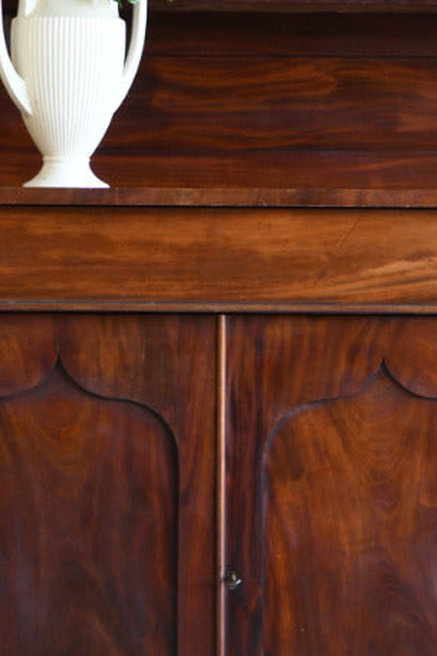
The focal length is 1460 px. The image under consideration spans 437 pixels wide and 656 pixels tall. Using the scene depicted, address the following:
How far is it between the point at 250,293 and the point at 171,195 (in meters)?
0.18

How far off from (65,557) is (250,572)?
27 cm

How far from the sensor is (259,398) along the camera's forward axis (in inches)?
85.1

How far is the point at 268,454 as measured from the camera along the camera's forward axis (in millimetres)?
2168

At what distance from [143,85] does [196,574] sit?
2.81ft

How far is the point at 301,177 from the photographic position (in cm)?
253

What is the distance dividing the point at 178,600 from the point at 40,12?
2.94ft

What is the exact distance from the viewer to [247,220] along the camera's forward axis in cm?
211

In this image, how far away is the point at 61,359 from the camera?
215 cm

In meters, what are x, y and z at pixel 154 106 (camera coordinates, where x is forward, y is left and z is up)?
(2.52, 0.11, 0.38)

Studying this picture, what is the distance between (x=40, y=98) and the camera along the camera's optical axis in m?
2.17

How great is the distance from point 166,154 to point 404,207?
57 centimetres

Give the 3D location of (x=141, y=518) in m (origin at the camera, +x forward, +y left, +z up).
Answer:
(2.17, 0.11, -0.28)

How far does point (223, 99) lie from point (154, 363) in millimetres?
590

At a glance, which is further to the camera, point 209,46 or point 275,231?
point 209,46

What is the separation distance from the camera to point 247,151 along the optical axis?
2.53 m

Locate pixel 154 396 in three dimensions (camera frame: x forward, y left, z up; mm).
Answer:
(2157, 94, -100)

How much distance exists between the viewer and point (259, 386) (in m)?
2.16

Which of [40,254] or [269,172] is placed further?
[269,172]

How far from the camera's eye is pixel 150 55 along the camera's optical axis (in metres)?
2.51
